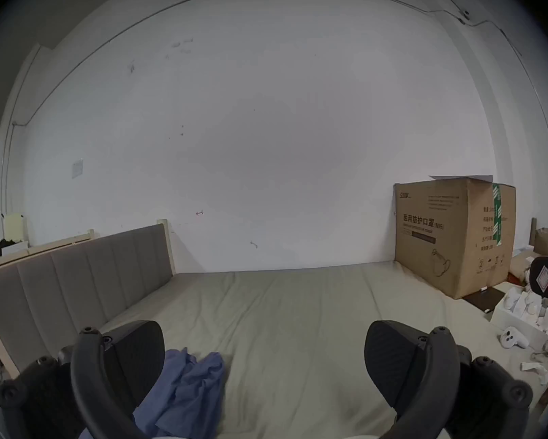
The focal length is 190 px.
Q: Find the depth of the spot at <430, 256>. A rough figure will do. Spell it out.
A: Seven hundred forty-five millimetres.
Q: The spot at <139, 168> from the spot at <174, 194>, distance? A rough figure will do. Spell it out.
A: Three hundred ninety-one millimetres.
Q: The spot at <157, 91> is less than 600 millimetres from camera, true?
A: No.
